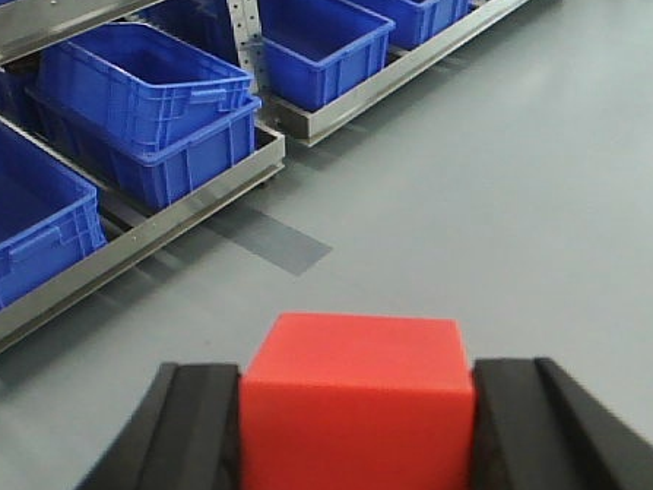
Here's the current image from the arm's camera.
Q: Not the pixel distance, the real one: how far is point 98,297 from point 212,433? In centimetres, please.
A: 179.5 cm.
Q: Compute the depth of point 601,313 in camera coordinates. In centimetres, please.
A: 156.2 cm.
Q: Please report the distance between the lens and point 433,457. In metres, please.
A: 0.103 m.
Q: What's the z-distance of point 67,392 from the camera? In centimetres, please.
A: 155.9 cm.
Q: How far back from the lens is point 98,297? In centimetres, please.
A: 180.5 cm.
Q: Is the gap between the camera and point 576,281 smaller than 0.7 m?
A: Nope.
